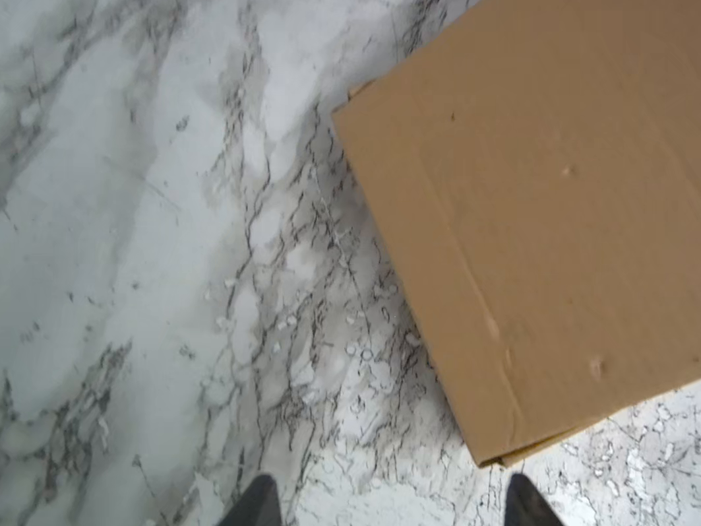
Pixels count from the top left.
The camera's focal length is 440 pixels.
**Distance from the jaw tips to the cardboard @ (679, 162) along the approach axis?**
2.7 in

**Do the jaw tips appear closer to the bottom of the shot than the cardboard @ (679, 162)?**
Yes

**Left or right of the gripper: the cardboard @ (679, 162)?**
Right

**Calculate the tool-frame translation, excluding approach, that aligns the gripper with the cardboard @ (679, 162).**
3.5 in right, 1.9 in up

